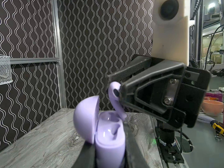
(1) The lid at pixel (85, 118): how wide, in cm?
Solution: 1.7 centimetres.
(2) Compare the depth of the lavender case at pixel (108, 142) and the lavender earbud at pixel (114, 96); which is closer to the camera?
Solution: The lavender case.
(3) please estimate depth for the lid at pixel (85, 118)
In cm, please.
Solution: 7.2 centimetres.
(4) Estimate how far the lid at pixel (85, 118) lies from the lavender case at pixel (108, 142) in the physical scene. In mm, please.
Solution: 21 millimetres.
